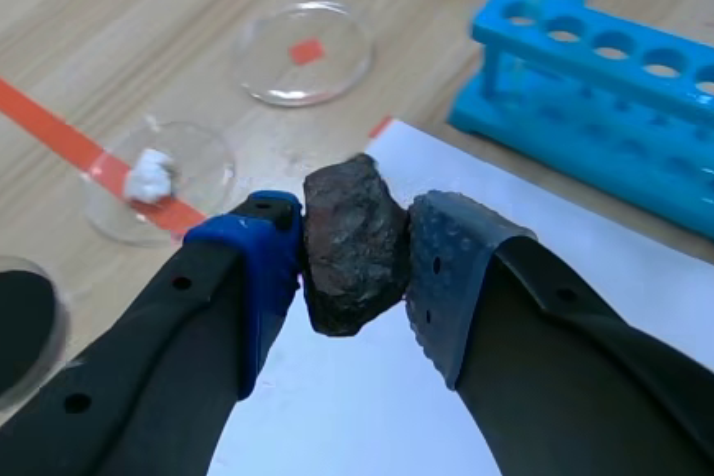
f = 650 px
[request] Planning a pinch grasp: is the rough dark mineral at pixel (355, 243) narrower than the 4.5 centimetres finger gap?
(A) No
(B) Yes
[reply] B
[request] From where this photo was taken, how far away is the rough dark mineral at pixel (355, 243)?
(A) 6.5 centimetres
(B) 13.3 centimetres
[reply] B
